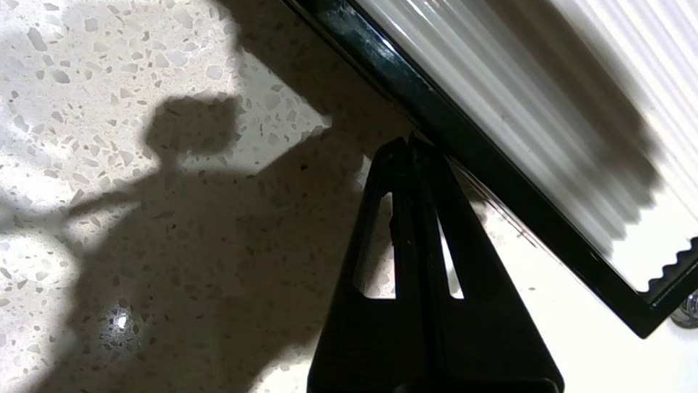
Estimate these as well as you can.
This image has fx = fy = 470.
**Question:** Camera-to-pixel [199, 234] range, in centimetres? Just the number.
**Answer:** 17.3

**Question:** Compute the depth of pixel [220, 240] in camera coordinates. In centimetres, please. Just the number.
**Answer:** 17.5

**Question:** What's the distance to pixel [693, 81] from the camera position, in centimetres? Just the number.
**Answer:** 10.7

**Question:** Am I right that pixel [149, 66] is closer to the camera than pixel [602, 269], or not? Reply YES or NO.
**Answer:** NO

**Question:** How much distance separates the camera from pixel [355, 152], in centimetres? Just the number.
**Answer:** 17.1

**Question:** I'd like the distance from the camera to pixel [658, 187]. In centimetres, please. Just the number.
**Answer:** 11.4

